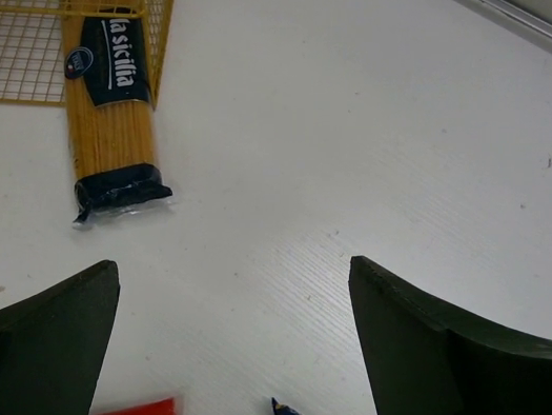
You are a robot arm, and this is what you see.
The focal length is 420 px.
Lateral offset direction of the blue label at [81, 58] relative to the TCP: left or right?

left

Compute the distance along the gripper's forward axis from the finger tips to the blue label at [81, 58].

9.8 inches

